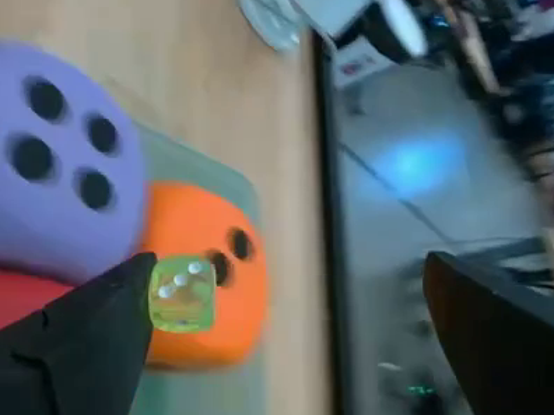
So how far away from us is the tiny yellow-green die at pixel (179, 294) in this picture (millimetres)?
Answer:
Somewhere near 98mm.
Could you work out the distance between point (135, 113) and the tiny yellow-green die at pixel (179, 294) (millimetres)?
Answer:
It comes to 233mm.
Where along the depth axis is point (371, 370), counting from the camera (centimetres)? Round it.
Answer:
That's 210cm.
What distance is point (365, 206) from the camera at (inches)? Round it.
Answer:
Estimated at 101in.
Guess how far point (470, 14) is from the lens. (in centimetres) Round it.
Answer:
It's about 259cm away.
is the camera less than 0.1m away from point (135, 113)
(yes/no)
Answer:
no
